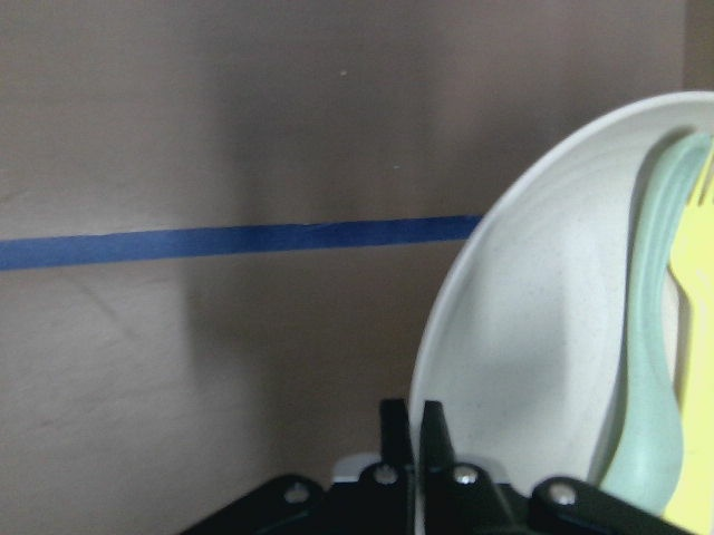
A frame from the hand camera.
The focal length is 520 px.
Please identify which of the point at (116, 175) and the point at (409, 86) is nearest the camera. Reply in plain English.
That's the point at (116, 175).
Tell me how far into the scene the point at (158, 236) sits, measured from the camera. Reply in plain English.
The depth is 192 mm.
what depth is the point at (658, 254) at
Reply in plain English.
I'd estimate 180 mm.
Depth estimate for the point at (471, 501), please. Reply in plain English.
The camera is 99 mm from the point at (471, 501).
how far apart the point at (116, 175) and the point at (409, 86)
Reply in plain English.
My estimate is 118 mm.
